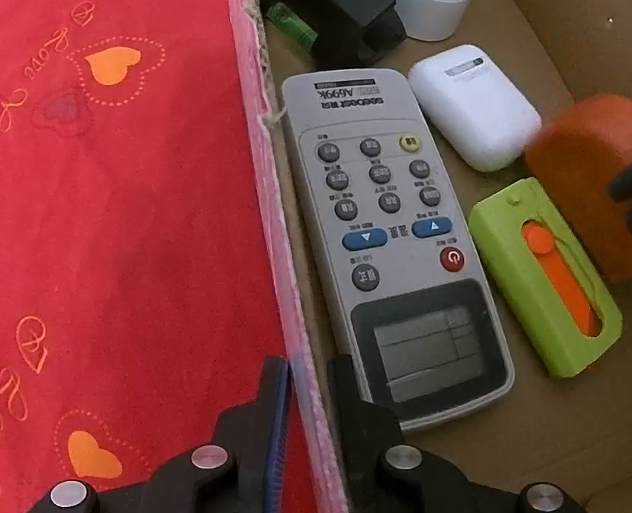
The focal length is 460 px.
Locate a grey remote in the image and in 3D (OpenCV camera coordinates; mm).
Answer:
(389, 235), at (32, -9, 199)

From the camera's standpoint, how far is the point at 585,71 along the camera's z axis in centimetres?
25.3

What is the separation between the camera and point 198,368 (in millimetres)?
183

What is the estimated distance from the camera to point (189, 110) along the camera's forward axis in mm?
222

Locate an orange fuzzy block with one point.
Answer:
(594, 189)

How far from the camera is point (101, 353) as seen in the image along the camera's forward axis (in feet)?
0.59

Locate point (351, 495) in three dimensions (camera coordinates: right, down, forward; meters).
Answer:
(0.007, 0.044, 0.075)

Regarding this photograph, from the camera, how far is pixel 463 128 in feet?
0.74

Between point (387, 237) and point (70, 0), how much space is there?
25.9cm

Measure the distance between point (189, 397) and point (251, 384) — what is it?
0.088 feet

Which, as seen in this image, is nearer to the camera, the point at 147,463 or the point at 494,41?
the point at 147,463

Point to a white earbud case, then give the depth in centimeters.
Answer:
[471, 106], 22.6 centimeters

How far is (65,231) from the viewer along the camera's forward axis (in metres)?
0.20

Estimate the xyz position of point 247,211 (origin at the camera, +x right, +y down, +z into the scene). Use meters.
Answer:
(-0.031, -0.020, 0.207)

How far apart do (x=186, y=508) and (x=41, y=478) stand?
0.15 m

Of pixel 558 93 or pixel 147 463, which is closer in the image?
pixel 147 463

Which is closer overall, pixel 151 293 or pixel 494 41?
pixel 151 293

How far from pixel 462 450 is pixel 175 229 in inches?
6.60

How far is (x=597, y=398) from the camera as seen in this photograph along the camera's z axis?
0.21 m

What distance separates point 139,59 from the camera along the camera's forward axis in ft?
0.75

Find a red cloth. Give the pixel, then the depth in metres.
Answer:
(91, 235), 0.196 metres
